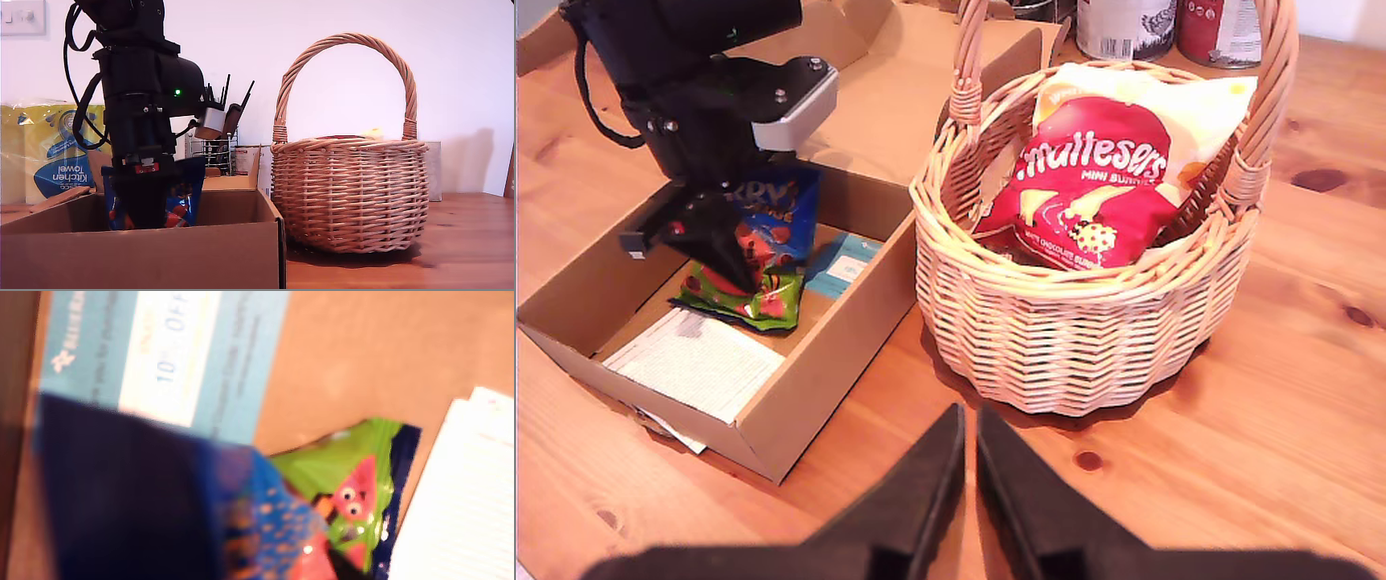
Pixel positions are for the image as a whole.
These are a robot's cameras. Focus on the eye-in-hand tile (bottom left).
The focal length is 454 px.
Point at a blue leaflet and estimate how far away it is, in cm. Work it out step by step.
Pixel: (173, 318)
Edges: (54, 291), (279, 331)
Size in the image = sqrt((279 - 54)^2 + (331 - 291)^2) = 229 px
Physical size ≈ 6.2 cm
Distance from the camera = focal length * physical size / size in the image = 454 * 6.2 / 229 = 12.3 cm
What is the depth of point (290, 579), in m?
0.09
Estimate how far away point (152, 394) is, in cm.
13.1
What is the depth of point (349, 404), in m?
0.14
